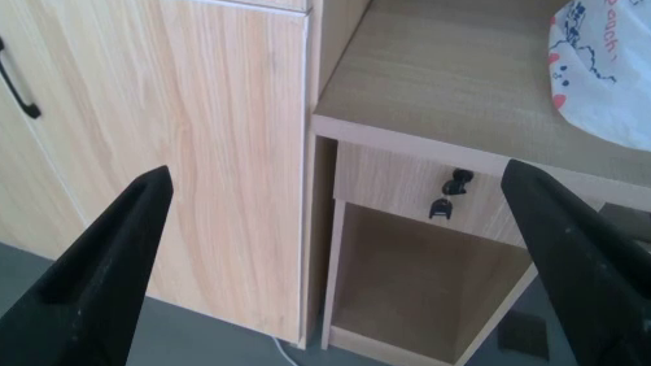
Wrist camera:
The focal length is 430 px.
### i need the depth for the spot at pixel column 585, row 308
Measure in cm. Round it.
about 9 centimeters

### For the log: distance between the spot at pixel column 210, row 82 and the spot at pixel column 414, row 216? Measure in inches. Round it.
about 12 inches

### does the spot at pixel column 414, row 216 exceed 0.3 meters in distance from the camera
yep

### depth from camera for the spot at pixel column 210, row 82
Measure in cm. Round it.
about 47 centimeters

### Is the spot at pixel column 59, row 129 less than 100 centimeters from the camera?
yep

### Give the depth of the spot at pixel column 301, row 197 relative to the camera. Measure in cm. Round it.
about 57 centimeters

